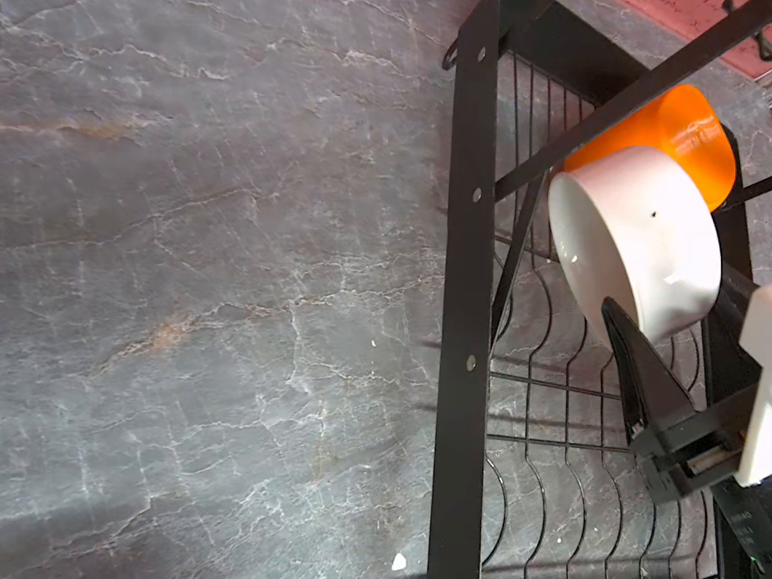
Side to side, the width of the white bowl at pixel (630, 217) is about 4 inches.
